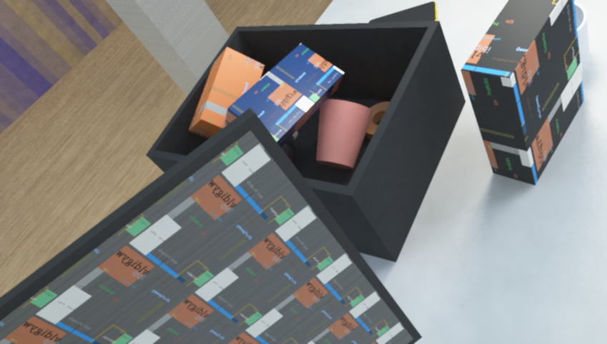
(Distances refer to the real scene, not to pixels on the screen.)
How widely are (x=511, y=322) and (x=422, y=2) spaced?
2.225ft

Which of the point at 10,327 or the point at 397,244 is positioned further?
the point at 397,244

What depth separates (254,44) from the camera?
997 millimetres

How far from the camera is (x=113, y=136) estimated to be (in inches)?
108.65

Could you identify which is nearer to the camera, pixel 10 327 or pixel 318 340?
pixel 10 327

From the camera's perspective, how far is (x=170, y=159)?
84.3 cm

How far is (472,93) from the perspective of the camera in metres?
0.653

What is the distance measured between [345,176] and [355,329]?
1.283ft

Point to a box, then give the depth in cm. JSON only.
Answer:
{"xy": [224, 90], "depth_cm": 84.0}

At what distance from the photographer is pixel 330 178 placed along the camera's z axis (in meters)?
0.903

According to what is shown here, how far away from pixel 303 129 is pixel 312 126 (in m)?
0.019

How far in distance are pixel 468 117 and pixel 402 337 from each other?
412 mm

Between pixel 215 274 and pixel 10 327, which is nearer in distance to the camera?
pixel 10 327

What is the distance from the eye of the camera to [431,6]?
1047 mm

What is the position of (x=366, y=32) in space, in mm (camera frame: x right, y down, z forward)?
(97, -214, 830)

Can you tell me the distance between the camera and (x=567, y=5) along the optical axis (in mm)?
645

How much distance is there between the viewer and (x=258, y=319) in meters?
0.452

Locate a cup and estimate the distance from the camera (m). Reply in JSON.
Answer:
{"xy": [341, 132], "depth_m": 0.846}

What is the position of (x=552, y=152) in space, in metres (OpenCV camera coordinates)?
(0.343, -0.027, 0.745)
